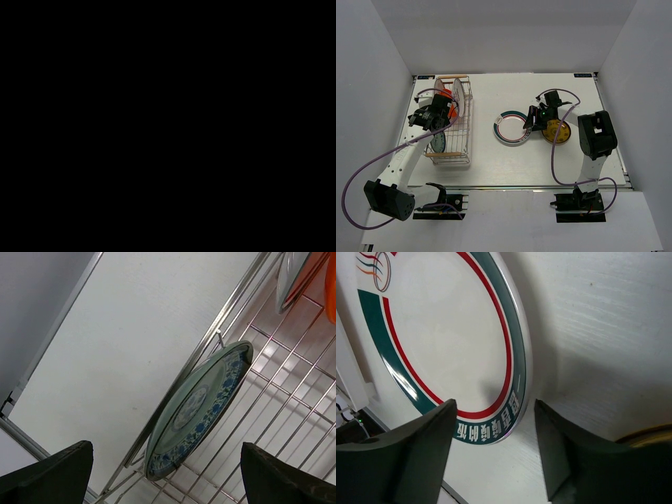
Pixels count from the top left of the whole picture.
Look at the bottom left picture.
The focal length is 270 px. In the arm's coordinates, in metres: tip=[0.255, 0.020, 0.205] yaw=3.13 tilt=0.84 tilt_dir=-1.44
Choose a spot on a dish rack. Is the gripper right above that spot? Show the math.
Dish rack: at (303, 387)
Going straight down, the gripper lands at: (192, 426)
Error right in the picture ≈ 0.125 m
Error up in the picture ≈ 0.042 m
Picture right, in the arm's axes = (cos(yaw), sin(yaw)) = (cos(3.13), sin(3.13)) = (-1.000, 0.012)
Picture up, in the arm's axes = (-sin(yaw), cos(yaw)) = (-0.012, -1.000)
Move = error right × picture right + error up × picture up = 0.125 × (-1.000, 0.012) + 0.042 × (-0.012, -1.000) = (-0.126, -0.041) m
Goal = tip + move = (0.255, 0.020) + (-0.126, -0.041) = (0.129, -0.021) m
Length of the move = √((-0.126)² + (-0.041)²) = 0.133 m
Lined up (within 0.02 m)? 0.133 ≥ 0.02, so no
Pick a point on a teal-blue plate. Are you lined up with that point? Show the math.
Teal-blue plate: at (193, 411)
Going straight down, the gripper lands at: (192, 426)
Error right in the picture ≈ 0.004 m
Error up in the picture ≈ 0.016 m
Picture right, in the arm's axes = (cos(yaw), sin(yaw)) = (cos(3.13), sin(3.13)) = (-1.000, 0.012)
Picture up, in the arm's axes = (-sin(yaw), cos(yaw)) = (-0.012, -1.000)
Move = error right × picture right + error up × picture up = 0.004 × (-1.000, 0.012) + 0.016 × (-0.012, -1.000) = (-0.004, -0.016) m
Goal = tip + move = (0.255, 0.020) + (-0.004, -0.016) = (0.251, 0.004) m
Length of the move = √((-0.004)² + (-0.016)²) = 0.016 m
Lined up (within 0.02 m)? 0.016 < 0.02, so yes
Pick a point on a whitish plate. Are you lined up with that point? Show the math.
Whitish plate: at (291, 274)
Going straight down, the gripper lands at: (192, 426)
Error right in the picture ≈ 0.071 m
Error up in the picture ≈ 0.100 m
Picture right, in the arm's axes = (cos(yaw), sin(yaw)) = (cos(3.13), sin(3.13)) = (-1.000, 0.012)
Picture up, in the arm's axes = (-sin(yaw), cos(yaw)) = (-0.012, -1.000)
Move = error right × picture right + error up × picture up = 0.071 × (-1.000, 0.012) + 0.100 × (-0.012, -1.000) = (-0.072, -0.099) m
Goal = tip + move = (0.255, 0.020) + (-0.072, -0.099) = (0.183, -0.079) m
Length of the move = √((-0.072)² + (-0.099)²) = 0.122 m
Lined up (within 0.02 m)? 0.122 ≥ 0.02, so no
